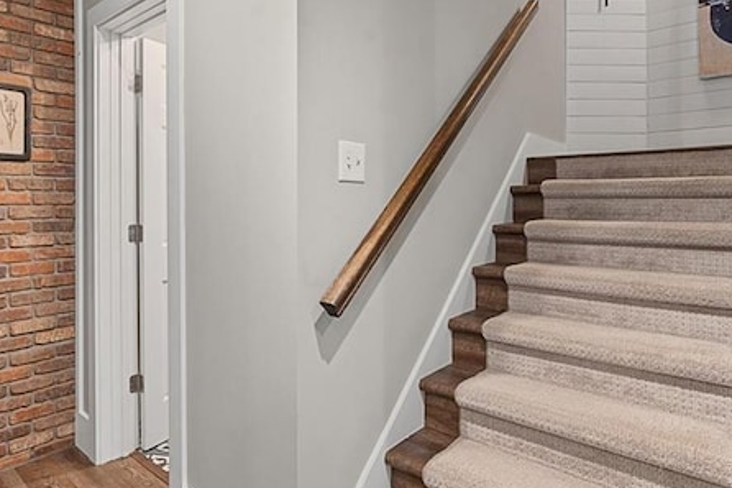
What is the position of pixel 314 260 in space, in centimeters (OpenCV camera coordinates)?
(-15, 5, 168)

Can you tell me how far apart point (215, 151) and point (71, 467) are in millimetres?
1715

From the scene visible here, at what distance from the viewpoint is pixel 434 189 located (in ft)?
7.19

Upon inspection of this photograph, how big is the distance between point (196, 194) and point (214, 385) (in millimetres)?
658

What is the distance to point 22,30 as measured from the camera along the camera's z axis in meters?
2.48

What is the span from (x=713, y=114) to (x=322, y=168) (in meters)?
2.85

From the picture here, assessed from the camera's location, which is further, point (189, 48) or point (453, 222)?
point (453, 222)

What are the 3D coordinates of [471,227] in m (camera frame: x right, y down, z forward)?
(0.44, -0.07, 2.49)

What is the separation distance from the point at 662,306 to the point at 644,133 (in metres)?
2.07

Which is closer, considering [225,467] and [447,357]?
[225,467]

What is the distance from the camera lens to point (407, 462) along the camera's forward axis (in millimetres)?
1890

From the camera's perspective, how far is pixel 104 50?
2531mm

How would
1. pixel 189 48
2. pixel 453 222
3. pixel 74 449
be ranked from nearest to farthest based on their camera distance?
pixel 189 48 < pixel 453 222 < pixel 74 449

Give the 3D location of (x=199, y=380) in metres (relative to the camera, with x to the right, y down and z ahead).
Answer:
(-0.59, 0.48, 2.00)

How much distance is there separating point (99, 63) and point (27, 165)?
58 centimetres

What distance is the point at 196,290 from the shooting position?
6.53ft

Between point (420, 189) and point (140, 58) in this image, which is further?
point (140, 58)

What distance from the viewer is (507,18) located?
2.80 metres

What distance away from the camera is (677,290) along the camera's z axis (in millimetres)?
1968

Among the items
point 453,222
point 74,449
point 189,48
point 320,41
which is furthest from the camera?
point 74,449

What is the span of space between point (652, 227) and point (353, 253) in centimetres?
119

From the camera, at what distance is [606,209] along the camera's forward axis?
2.53m

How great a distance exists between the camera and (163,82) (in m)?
2.82
